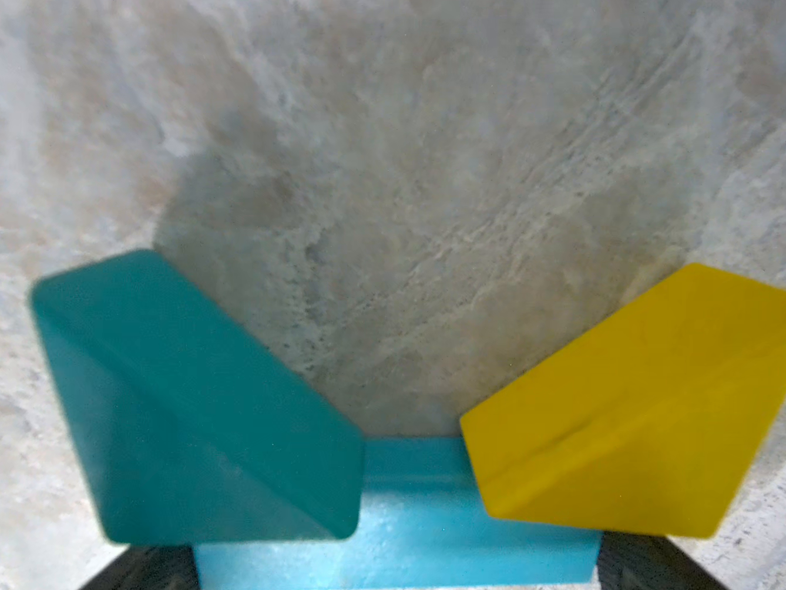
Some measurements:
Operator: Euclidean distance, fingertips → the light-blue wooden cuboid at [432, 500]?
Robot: 2.3 centimetres.
